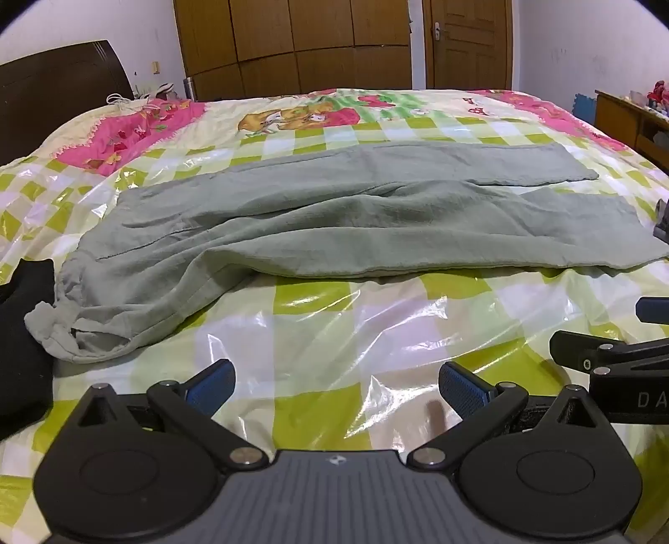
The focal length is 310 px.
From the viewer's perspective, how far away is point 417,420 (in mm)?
153

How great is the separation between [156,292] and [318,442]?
7.02 inches

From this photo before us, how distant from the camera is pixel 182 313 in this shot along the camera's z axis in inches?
8.18

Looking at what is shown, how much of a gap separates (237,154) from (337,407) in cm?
50.1

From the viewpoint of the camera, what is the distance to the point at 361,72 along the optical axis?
6.169 ft

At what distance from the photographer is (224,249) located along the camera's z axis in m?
0.222

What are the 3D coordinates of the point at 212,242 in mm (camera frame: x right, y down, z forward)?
(-105, -39, 250)

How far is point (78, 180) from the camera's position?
46.6cm

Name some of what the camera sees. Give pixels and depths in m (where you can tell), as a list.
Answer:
- pants [318, 218]: 0.265 m
- black garment [23, 343]

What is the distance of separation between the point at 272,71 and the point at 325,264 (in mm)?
2296

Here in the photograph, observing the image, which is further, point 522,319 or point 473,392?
point 522,319

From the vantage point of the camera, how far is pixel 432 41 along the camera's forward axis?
202.7cm

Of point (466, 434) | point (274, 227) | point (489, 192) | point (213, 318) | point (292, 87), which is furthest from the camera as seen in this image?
point (292, 87)

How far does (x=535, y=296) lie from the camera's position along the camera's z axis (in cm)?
20.2

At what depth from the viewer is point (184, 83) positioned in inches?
53.61

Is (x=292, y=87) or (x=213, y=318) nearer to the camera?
(x=213, y=318)

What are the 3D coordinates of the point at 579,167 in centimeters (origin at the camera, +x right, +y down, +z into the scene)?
(41.1, -20.3, 37.2)

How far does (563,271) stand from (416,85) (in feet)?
8.645
